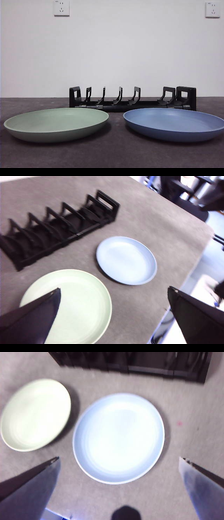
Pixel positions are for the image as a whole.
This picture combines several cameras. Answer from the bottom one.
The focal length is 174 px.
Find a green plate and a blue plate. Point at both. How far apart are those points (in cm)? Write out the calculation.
Green plate: pixel (35, 414), depth: about 46.7 cm
Blue plate: pixel (119, 437), depth: about 38.7 cm
Offset across the image: about 23.3 cm
Depth offset = 46.7 - 38.7 = 8.0 cm
Straight-line distance = sqrt(offset across the image^2 + depth offset^2) = sqrt(23.3^2 + 8.0^2) = 24.6 cm
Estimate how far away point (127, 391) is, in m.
0.427
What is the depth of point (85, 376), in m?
0.476
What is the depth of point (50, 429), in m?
0.439
